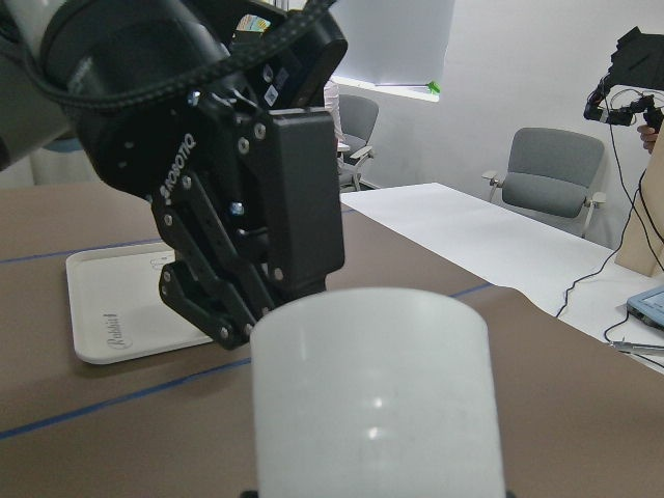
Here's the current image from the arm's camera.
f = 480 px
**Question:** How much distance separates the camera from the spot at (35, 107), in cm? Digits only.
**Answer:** 30.7

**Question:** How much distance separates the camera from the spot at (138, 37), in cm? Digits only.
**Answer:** 20.6

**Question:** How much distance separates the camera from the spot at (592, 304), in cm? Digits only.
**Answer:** 102.6

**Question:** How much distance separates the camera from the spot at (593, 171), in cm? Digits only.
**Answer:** 242.4

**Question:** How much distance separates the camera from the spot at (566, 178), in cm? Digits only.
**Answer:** 248.6

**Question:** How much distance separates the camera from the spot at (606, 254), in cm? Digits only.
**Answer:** 128.9

